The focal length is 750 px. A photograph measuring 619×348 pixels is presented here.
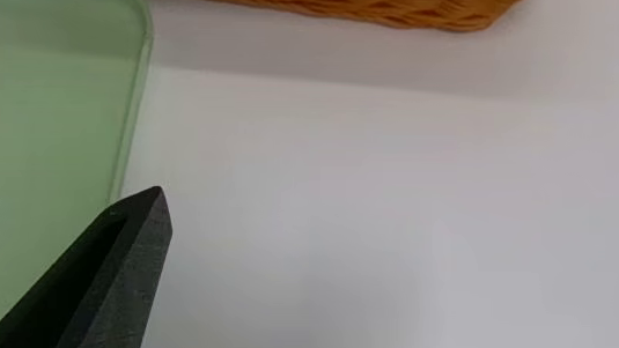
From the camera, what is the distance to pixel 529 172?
37.3 cm

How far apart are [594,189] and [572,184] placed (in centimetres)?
1.2

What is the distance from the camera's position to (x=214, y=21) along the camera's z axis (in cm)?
41.3

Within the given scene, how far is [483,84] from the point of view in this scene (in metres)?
0.398

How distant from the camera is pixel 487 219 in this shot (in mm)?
360

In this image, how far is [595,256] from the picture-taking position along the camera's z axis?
1.154 ft

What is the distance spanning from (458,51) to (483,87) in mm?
25

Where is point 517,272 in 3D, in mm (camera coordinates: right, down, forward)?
(99, 47, 347)

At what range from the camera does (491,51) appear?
1.341 ft

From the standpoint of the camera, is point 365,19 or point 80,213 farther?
point 365,19

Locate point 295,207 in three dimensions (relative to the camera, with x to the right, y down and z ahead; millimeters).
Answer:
(-6, 17, 362)

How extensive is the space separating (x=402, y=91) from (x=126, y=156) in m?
0.141

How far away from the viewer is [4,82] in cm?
38.9

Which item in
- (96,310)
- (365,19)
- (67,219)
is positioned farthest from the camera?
(365,19)

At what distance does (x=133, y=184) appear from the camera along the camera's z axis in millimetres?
366

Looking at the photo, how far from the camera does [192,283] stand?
34.2cm

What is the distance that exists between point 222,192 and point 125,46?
0.315 ft

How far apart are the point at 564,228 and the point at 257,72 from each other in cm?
17.4

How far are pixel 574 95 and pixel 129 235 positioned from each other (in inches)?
13.29

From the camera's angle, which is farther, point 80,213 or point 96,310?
point 80,213

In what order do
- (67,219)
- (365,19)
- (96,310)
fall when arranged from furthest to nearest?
(365,19)
(67,219)
(96,310)

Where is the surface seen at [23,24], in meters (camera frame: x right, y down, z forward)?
(-0.143, -0.074, 0.405)
